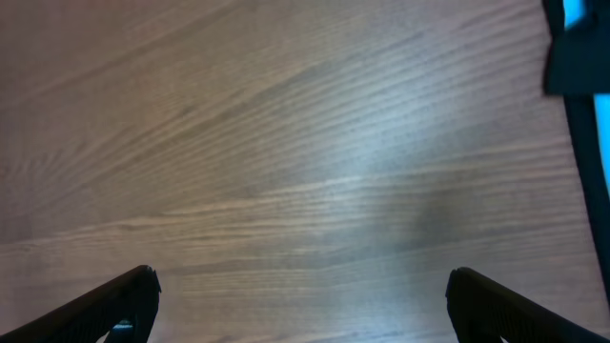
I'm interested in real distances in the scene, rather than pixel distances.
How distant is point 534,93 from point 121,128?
1.518ft

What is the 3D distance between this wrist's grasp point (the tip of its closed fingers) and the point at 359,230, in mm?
230

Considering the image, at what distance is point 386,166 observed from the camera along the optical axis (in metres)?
0.304

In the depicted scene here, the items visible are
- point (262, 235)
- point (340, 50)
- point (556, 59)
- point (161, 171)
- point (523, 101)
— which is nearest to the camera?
point (556, 59)

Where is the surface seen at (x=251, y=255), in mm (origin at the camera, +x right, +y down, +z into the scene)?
(-59, 99, 358)

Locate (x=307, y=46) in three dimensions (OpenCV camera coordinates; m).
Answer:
(0.005, -0.129, 0.322)

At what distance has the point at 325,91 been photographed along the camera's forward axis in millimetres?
319

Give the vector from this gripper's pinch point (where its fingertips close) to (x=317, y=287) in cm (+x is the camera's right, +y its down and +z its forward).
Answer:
(1.7, 9.2, 23.9)

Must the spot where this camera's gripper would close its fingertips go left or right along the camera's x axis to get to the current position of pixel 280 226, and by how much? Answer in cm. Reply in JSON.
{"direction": "left", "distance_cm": 2.4}

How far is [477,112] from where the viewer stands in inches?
10.84

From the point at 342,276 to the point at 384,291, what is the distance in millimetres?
44

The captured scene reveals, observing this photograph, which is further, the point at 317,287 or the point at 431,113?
the point at 317,287

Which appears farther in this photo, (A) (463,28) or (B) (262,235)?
(B) (262,235)

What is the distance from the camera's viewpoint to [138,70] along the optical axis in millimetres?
394

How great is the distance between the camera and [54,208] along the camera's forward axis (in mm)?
459

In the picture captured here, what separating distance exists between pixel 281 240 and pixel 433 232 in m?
0.157

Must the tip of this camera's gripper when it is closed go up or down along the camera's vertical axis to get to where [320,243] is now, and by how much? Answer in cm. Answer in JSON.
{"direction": "down", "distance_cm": 4.3}

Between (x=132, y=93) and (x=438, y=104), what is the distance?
0.367m

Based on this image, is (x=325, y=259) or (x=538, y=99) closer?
(x=538, y=99)

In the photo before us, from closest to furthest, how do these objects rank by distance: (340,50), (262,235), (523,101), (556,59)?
(556,59), (523,101), (340,50), (262,235)

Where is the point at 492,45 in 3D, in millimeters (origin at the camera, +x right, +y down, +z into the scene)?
(167, -110, 269)

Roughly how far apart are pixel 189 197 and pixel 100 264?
0.612ft

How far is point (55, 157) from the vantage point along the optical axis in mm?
453

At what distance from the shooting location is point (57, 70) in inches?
17.37

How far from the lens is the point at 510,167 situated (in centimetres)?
27.0

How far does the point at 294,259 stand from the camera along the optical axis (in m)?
0.341

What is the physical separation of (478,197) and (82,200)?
1.650ft
